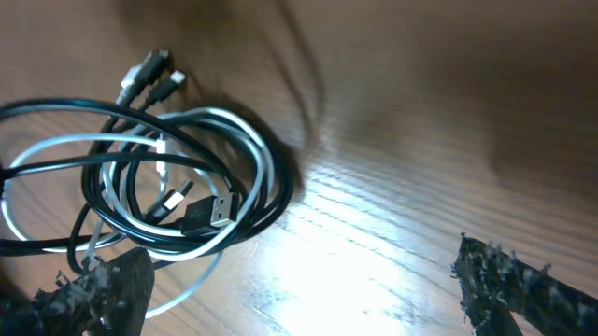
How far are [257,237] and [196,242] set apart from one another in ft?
0.153

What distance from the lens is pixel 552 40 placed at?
0.111 meters

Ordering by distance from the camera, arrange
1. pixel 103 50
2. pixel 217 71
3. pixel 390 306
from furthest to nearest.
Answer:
1. pixel 103 50
2. pixel 217 71
3. pixel 390 306

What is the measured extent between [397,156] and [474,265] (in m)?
0.065

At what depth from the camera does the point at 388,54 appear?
0.442 feet

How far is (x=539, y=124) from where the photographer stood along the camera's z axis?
0.116 meters

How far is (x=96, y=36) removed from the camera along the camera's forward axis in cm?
21.2

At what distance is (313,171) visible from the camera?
15.8 centimetres

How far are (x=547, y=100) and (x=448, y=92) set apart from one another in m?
0.034

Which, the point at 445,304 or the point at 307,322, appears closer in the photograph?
the point at 445,304

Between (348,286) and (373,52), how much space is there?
11.7 centimetres

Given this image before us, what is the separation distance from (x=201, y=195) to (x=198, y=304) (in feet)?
0.262

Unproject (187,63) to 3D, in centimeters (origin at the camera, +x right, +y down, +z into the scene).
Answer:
(-6.6, -6.3, 18.2)

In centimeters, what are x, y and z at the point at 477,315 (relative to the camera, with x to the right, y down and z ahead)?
(5.0, 4.1, 8.3)

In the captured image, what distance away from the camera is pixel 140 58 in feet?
0.648

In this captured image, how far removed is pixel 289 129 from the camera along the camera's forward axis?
16.1 cm

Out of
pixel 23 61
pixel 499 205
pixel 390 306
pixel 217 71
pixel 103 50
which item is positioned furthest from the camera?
pixel 23 61

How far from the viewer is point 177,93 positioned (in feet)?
0.620

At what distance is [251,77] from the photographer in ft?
0.542

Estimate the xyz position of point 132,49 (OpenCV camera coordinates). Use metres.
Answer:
(-0.109, -0.078, 0.200)

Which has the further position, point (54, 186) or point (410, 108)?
point (54, 186)

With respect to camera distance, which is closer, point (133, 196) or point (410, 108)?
point (410, 108)

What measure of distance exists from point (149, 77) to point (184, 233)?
10.3cm
